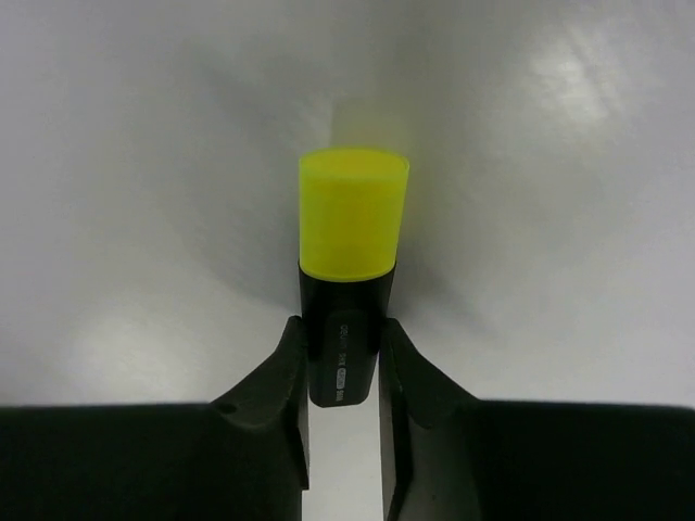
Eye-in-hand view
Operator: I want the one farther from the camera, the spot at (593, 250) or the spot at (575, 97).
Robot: The spot at (593, 250) is farther.
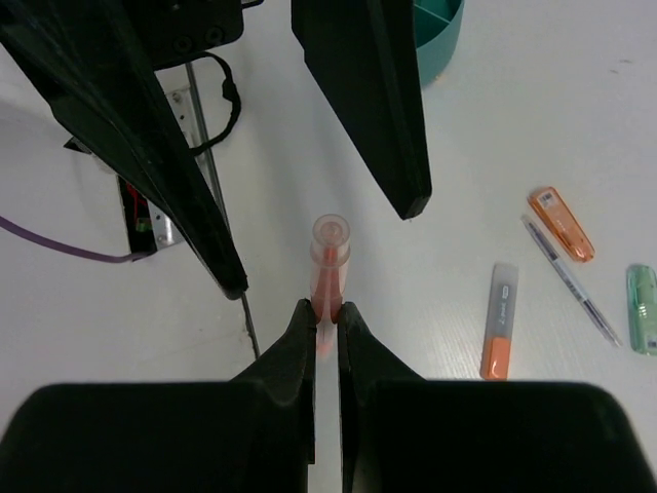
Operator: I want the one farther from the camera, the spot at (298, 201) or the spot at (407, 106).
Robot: The spot at (298, 201) is farther.
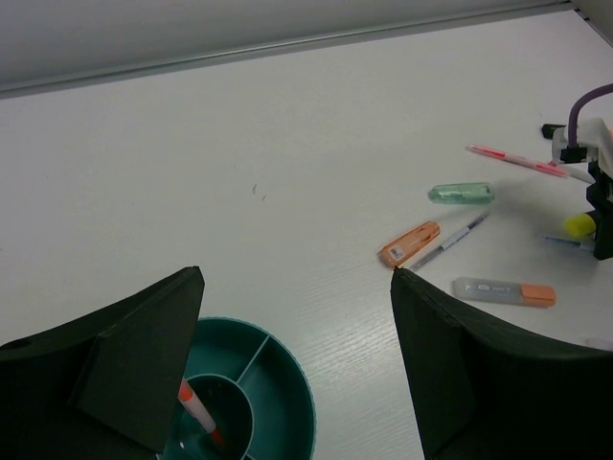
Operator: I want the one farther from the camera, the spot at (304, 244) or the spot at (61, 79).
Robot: The spot at (61, 79) is farther.
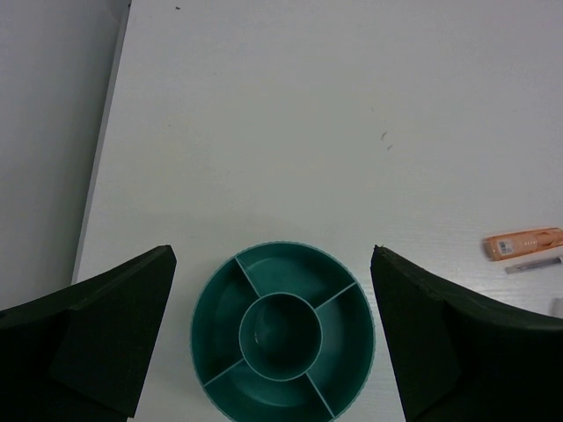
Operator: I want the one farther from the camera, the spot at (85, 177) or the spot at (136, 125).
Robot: The spot at (85, 177) is farther.
